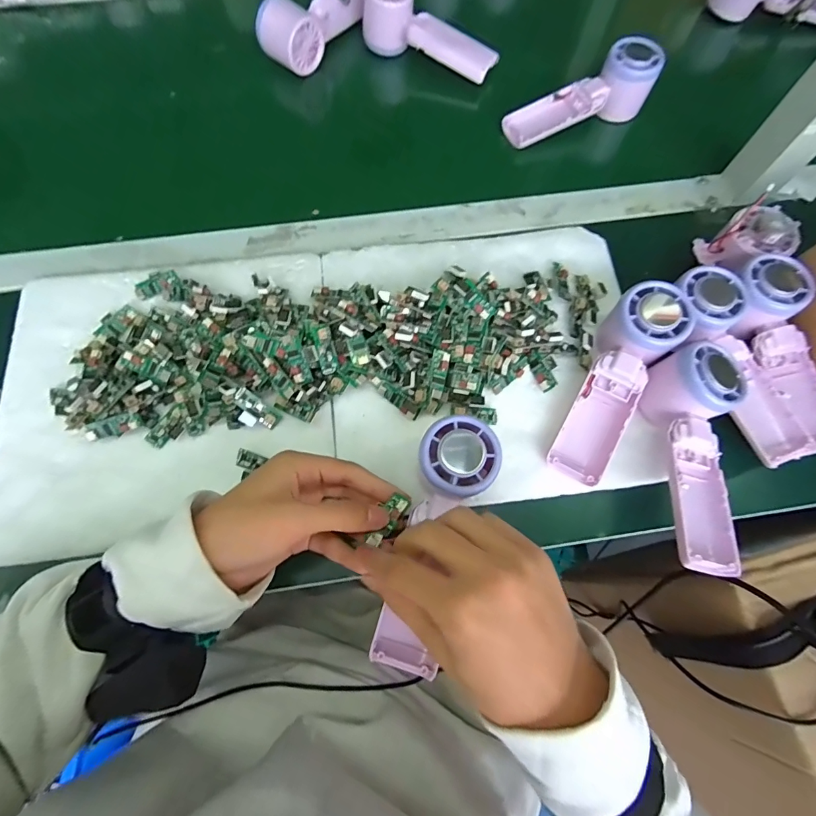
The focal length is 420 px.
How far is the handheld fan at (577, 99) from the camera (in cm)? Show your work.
Edges: (515, 148), (663, 49)
Physical size ≈ 19.5 cm
Apparent size = √((663 − 515)² + (148 − 49)²) = 178 px
Depth = focal length × physical size ÷ apparent size = 420 × 19.5 ÷ 178 = 46.0 cm
